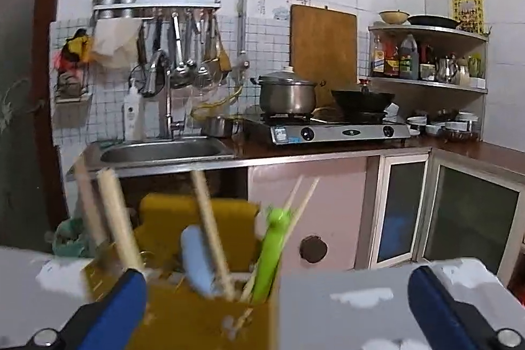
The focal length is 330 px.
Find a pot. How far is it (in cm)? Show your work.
Pixel: (284, 94)
Opposite edges: (260, 90), (314, 91)
Size in pixels = sqrt((314 - 260)^2 + (91 - 90)^2) = 54 px
True size ≈ 22.4 cm
Depth = focal length * true size / size in pixels = 330 * 22.4 / 54 = 136.9 cm
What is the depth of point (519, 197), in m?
1.020
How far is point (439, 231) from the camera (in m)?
1.466
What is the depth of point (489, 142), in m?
1.665
